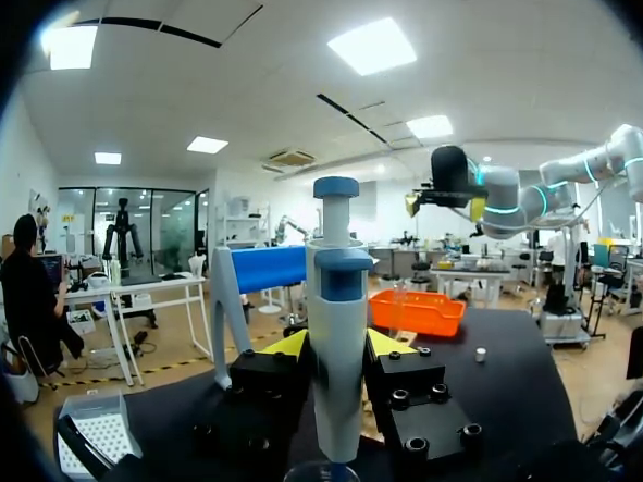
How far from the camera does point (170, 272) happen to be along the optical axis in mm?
4760

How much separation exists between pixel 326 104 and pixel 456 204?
262.9 cm

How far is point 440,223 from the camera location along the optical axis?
4.85m

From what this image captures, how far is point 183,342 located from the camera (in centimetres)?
193.4

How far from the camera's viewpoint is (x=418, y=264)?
3403mm

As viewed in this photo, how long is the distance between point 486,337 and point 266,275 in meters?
0.60

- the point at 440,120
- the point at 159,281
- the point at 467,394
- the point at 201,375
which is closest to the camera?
the point at 467,394

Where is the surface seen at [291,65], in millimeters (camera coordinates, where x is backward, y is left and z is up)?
(-1693, 312, 1637)

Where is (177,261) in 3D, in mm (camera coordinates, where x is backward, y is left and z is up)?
(-4938, 3578, -493)

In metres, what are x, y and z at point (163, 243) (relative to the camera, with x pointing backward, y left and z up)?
(-4.651, 3.823, -0.034)

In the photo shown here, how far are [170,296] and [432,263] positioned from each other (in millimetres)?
4766

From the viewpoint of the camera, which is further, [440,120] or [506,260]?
[506,260]

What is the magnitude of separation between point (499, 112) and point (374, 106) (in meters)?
1.71

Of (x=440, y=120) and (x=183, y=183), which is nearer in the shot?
(x=440, y=120)

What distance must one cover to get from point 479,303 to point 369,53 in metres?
3.30

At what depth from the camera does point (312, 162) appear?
15.414 ft

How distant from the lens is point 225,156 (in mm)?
3943

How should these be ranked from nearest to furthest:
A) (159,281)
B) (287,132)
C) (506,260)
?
(159,281) < (287,132) < (506,260)

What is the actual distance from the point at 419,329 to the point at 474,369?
239mm

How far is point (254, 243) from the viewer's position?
4.98 m

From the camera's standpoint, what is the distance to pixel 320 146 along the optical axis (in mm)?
3826

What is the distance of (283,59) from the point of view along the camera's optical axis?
5.193 feet

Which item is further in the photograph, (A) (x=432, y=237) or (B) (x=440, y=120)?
(A) (x=432, y=237)
